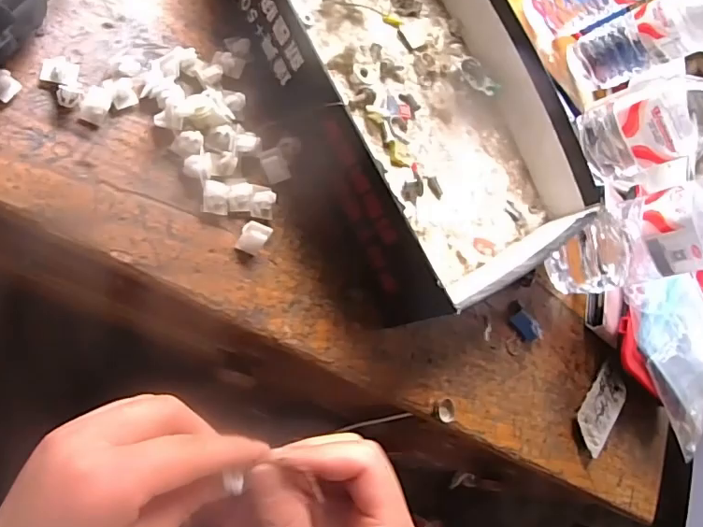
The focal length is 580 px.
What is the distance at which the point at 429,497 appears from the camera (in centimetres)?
127.9

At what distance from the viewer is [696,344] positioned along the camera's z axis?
0.54 m

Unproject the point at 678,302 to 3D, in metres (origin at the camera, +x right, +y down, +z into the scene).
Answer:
(0.336, 0.029, 0.520)

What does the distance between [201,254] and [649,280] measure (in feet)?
1.40

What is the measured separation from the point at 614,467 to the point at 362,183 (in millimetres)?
420

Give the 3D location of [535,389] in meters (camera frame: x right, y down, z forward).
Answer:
(0.158, 0.101, 0.462)

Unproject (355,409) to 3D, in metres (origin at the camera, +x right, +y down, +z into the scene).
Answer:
(0.005, 0.137, 0.535)

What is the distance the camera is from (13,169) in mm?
255

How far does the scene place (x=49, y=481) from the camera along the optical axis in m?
0.18

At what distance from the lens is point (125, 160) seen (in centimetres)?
29.4

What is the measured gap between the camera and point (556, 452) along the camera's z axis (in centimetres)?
46.8

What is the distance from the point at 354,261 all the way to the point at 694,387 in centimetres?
43.9

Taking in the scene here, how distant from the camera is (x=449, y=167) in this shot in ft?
1.46

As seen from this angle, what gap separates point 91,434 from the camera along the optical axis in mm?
202

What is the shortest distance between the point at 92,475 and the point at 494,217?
373 millimetres

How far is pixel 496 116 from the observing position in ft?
1.67
